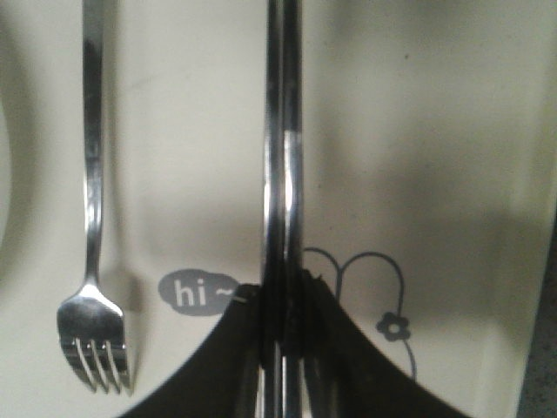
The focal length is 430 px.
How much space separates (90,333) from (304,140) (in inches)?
3.91

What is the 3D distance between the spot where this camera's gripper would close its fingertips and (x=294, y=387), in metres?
0.02

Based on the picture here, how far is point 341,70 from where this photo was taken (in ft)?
0.47

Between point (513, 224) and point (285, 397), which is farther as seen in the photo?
point (513, 224)

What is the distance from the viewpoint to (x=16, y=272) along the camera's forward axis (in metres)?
0.16

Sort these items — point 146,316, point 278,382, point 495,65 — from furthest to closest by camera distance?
1. point 146,316
2. point 495,65
3. point 278,382

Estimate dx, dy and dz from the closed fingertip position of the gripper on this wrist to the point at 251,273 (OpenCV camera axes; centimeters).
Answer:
(-1.2, -0.5, 4.0)

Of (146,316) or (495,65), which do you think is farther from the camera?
(146,316)

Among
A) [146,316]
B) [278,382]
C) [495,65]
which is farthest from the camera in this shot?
[146,316]

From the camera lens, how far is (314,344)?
0.304 feet

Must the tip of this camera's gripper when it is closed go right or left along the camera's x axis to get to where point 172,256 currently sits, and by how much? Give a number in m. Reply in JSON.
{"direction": "left", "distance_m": 0.041}

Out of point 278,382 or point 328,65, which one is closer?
point 278,382

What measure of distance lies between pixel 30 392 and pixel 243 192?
11.7 centimetres

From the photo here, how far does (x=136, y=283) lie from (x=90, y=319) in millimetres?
19

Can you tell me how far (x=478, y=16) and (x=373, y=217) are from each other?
2.83 inches

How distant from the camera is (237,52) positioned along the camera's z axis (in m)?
0.14

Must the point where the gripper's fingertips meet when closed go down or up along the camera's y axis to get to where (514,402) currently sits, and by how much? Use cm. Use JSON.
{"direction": "down", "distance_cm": 4.3}

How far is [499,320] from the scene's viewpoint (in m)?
0.15

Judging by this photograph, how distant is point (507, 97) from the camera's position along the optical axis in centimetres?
14.0

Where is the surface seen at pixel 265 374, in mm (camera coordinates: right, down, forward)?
(-3, 45, 110)

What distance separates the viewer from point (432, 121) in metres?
0.14

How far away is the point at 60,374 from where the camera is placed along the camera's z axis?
0.17 metres

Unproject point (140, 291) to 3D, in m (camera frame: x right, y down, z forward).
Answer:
(-0.050, 0.034, 0.160)

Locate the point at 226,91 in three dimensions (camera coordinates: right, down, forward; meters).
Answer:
(-0.017, -0.037, 0.146)

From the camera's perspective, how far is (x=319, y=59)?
0.466ft

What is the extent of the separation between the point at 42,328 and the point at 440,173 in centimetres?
15.7

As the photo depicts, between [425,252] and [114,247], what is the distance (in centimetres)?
11.2
